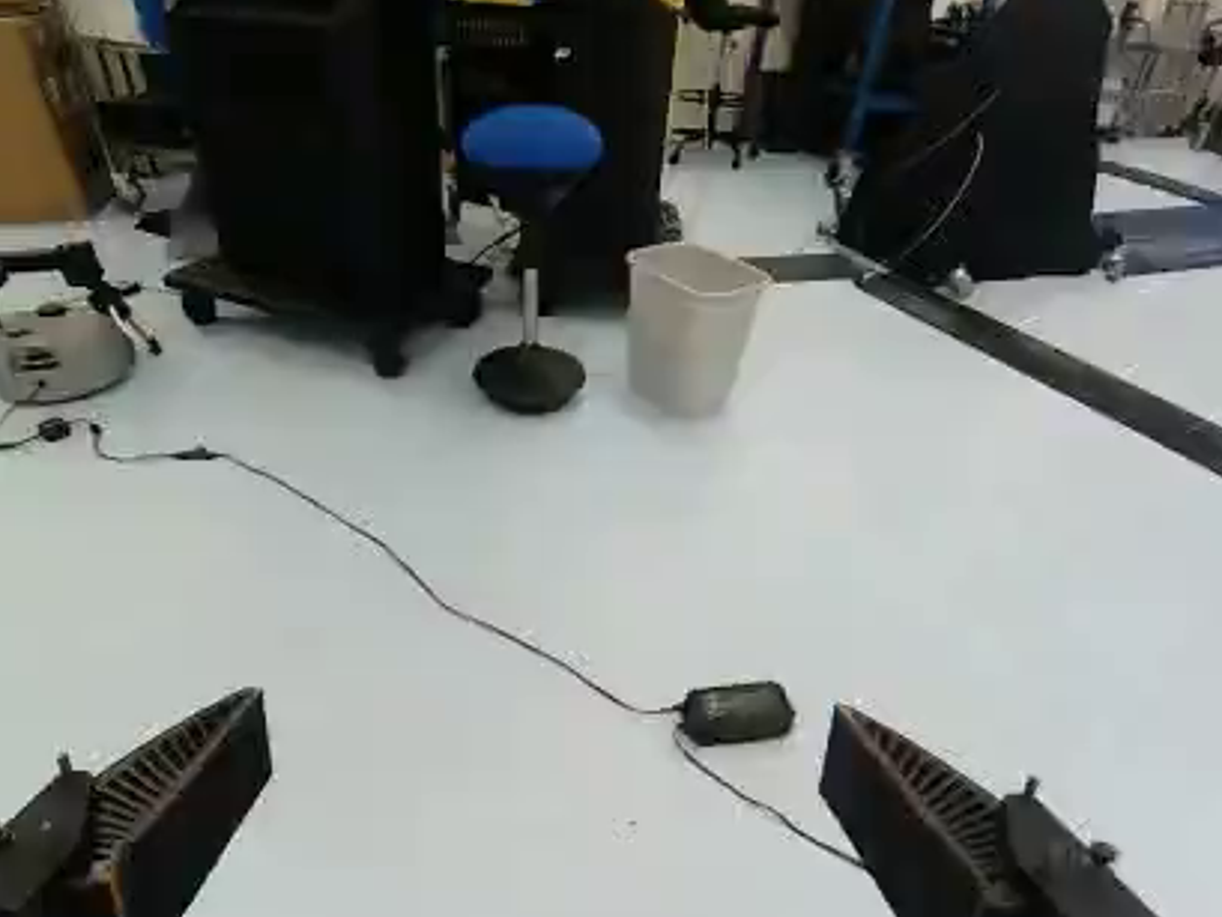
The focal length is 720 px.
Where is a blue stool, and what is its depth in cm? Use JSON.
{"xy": [527, 150], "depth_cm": 143.1}
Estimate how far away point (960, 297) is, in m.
2.765
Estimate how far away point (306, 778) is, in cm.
112.9
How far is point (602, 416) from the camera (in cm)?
200.5
